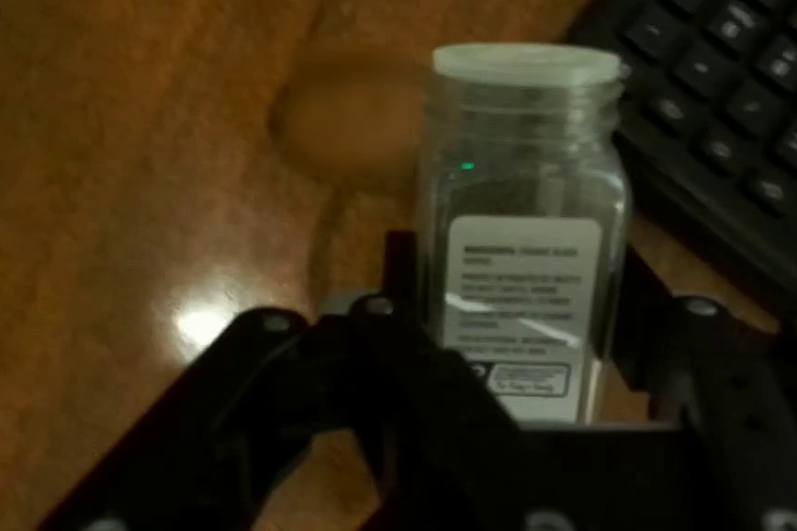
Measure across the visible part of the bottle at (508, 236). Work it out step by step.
Real size ~ 4.2 cm
Edges: (418, 236), (626, 236)
Apparent size = 626 - 418 = 208 px
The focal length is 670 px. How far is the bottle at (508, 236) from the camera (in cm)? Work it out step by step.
Depth = focal length * real size / apparent size = 670 * 4.2 / 208 = 13.5 cm
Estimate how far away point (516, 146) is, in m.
0.133
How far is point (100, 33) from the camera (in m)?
0.236
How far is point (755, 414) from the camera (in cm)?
9.0
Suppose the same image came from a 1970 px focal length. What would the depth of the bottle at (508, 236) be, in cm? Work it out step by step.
Depth = focal length * real size / apparent size = 1970 * 4.2 / 208 = 39.8 cm
